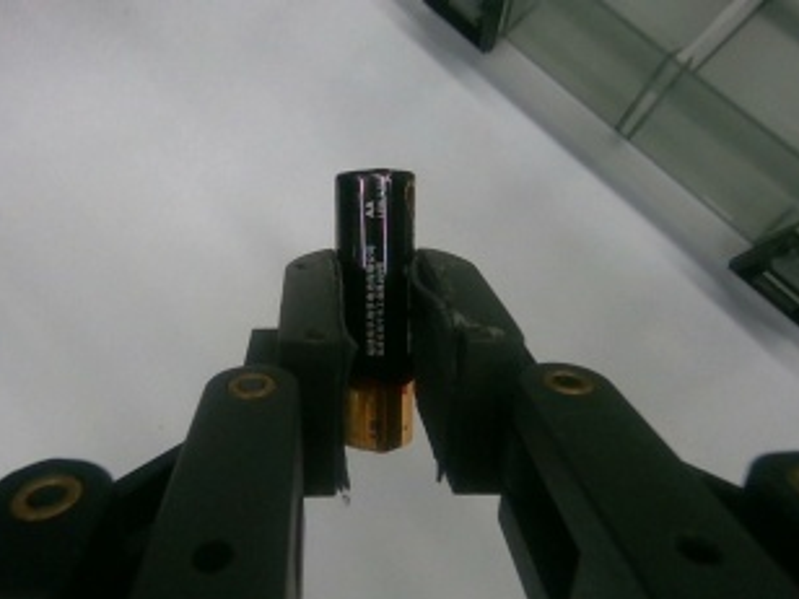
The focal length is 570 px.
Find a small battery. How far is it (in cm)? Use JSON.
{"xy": [374, 193], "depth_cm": 8.6}
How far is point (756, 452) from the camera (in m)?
0.150
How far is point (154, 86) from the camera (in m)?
0.192
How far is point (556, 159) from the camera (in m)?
0.167
